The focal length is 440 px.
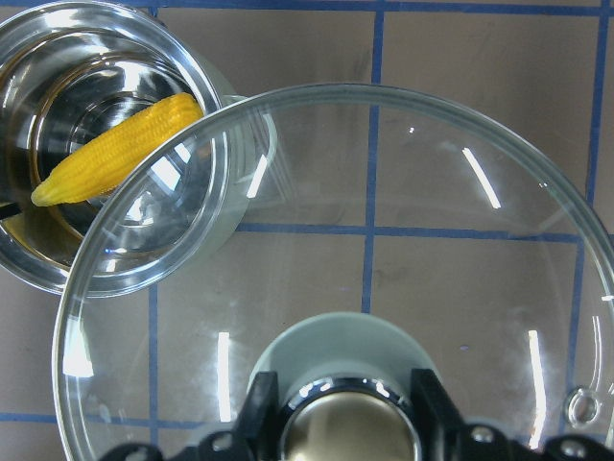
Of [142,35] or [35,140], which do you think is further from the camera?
[35,140]

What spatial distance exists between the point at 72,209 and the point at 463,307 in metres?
0.426

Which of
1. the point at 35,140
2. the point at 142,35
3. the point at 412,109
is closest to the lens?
the point at 412,109

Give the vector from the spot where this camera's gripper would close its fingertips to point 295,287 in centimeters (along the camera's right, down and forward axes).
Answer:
(-2.9, 0.0, 28.4)

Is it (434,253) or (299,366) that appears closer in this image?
(299,366)

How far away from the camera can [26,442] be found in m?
0.531

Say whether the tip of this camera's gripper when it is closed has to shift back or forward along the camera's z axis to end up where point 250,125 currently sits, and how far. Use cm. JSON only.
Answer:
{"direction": "forward", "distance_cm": 4.5}

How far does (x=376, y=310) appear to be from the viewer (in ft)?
1.577

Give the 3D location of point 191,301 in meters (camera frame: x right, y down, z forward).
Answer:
(-0.129, 0.078, 0.473)

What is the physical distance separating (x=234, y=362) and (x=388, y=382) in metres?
0.366

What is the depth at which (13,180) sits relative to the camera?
40.8cm

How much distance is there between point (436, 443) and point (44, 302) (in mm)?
520

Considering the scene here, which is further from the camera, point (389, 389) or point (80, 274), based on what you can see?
point (80, 274)

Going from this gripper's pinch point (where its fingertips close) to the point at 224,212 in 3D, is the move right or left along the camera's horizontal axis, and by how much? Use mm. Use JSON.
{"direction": "left", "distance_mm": 68}

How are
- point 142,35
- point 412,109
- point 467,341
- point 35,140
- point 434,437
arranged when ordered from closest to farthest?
point 434,437 → point 412,109 → point 142,35 → point 35,140 → point 467,341

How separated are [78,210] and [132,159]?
10.5 cm

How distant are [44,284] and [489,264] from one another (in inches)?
16.99

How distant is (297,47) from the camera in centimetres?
47.3

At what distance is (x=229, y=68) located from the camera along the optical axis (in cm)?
47.7

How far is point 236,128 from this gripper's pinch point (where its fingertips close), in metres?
0.123

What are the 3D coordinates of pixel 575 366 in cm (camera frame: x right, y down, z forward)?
(27.5, 14.6, 46.3)

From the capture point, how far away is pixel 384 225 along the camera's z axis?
47.4cm

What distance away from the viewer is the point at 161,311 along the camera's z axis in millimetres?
456

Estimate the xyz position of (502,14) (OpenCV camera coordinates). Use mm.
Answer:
(199, -223, 463)

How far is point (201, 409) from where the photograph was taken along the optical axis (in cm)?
49.5

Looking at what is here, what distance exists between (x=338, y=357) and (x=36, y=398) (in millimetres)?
532

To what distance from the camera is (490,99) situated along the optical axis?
1.553 feet
